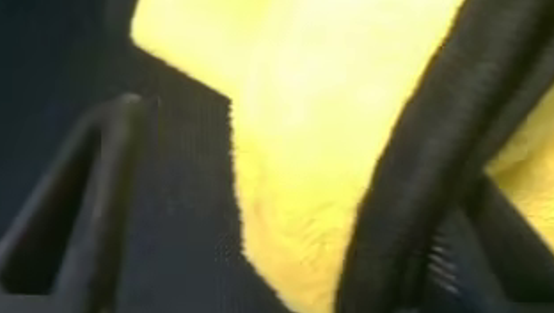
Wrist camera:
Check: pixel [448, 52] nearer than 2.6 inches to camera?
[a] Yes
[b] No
b
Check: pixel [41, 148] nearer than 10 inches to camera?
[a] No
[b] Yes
b
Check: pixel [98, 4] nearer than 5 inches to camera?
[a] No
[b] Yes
a
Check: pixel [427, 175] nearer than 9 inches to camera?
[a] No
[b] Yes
b
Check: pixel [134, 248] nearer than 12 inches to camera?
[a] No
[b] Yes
b
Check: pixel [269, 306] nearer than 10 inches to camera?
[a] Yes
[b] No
a
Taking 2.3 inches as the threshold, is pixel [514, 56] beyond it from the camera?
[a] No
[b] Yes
b
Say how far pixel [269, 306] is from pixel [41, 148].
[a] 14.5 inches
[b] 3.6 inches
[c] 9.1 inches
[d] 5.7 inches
b
